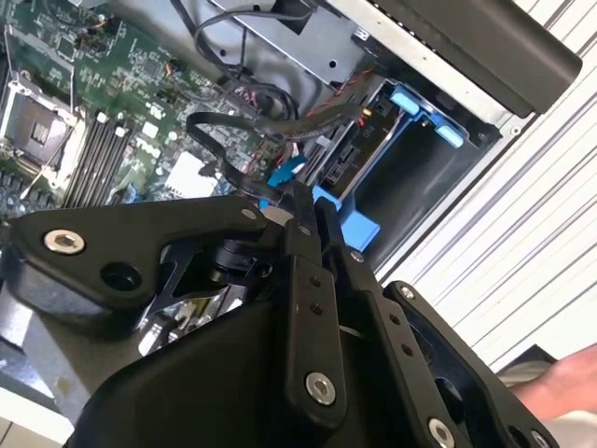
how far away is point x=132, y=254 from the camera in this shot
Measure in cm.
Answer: 7.6 cm
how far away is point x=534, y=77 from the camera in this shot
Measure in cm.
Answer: 17.9 cm
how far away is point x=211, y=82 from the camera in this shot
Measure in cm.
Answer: 34.1 cm
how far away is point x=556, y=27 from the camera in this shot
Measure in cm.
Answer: 30.5 cm
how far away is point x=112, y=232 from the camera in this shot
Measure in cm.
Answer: 7.8 cm
